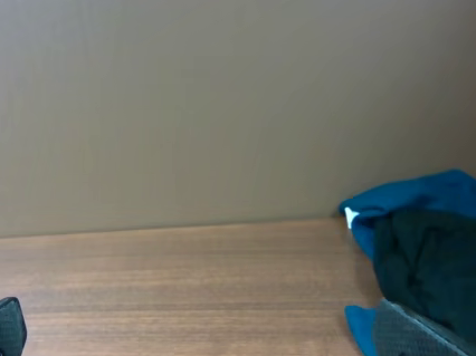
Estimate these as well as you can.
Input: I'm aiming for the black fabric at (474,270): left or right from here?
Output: right
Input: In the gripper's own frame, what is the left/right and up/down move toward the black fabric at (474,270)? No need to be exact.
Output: right by 27 centimetres / down by 16 centimetres
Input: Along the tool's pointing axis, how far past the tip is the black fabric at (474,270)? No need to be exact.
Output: approximately 22 centimetres
